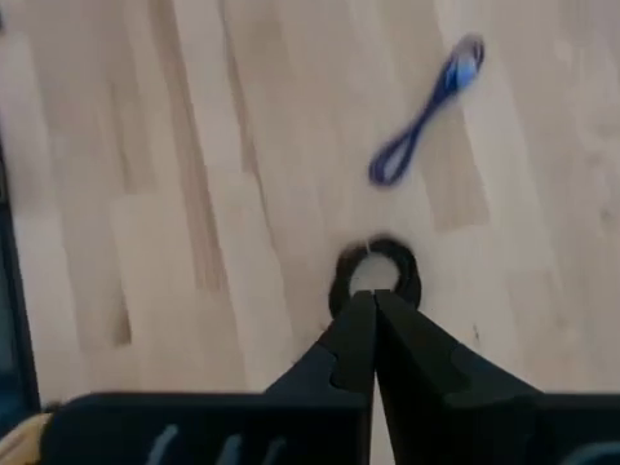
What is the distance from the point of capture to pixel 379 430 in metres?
0.347

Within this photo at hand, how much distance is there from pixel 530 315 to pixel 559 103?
185mm

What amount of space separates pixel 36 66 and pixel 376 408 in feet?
1.437

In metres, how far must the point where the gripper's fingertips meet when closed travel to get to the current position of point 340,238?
0.256

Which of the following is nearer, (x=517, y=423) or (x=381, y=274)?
(x=517, y=423)

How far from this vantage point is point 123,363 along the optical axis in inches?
14.73

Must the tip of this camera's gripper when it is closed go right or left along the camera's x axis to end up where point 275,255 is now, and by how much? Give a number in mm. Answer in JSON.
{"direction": "left", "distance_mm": 45}

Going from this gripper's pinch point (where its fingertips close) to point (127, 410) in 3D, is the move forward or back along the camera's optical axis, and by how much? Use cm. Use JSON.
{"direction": "back", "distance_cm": 7.2}

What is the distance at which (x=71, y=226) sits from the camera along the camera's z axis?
389 millimetres

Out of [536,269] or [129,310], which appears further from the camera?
[129,310]

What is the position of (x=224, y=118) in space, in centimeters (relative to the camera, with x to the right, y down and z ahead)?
(-7.7, -10.3, 38.2)

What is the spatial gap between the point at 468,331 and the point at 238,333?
0.196 meters

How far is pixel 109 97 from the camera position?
394mm

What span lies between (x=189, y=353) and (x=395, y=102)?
0.933 ft

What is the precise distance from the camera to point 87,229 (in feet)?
1.269

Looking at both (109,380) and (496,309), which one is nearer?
(496,309)

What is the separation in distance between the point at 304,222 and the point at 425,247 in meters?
0.107

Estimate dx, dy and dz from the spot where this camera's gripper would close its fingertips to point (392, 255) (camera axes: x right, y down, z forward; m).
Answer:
(0.052, -0.001, 0.231)

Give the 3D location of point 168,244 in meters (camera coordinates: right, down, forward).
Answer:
(-0.125, 0.011, 0.378)

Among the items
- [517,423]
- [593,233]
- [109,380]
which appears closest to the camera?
[517,423]

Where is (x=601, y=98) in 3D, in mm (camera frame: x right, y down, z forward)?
(253, -116, 351)

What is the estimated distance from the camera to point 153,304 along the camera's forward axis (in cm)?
37.6

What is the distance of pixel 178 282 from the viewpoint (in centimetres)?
37.5

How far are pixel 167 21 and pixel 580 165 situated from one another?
39.2 centimetres

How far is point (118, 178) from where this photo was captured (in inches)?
15.25

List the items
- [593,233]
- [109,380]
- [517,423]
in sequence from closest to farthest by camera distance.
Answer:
[517,423]
[593,233]
[109,380]

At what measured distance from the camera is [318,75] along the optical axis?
0.376 meters
